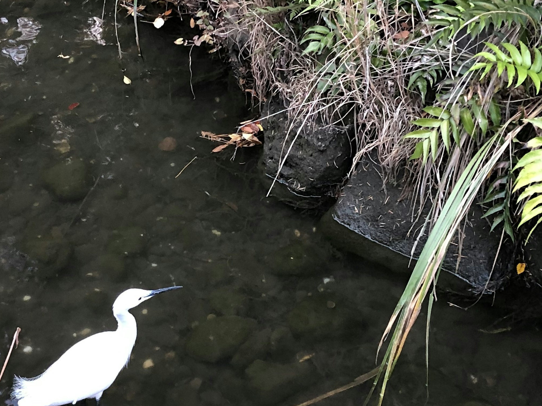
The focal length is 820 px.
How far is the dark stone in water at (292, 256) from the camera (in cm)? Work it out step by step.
Endpoints: (266, 259), (326, 257)
Actual span ≈ 23.7 cm
Span in pixels = sqrt((326 - 266)^2 + (259 - 257)^2) = 60 px
Distance from the camera = focal length * actual span / span in pixels = 820 * 23.7 / 60 = 323.9 cm
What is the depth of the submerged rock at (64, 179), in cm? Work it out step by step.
Endpoints: (43, 179), (90, 179)
Actual span ≈ 20.6 cm
Span in pixels = 90 - 43 = 47 px
Distance from the camera = focal length * actual span / span in pixels = 820 * 20.6 / 47 = 359.4 cm
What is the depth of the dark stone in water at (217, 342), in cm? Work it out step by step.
Endpoints: (190, 333), (251, 333)
Actual span ≈ 22.3 cm
Span in pixels = 251 - 190 = 61 px
Distance from the camera = focal length * actual span / span in pixels = 820 * 22.3 / 61 = 299.8 cm
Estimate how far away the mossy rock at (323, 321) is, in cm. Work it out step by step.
Endpoints: (287, 324), (360, 314)
Actual span ≈ 27.1 cm
Span in pixels = sqrt((360 - 287)^2 + (324 - 314)^2) = 74 px
Distance from the camera = focal length * actual span / span in pixels = 820 * 27.1 / 74 = 300.3 cm
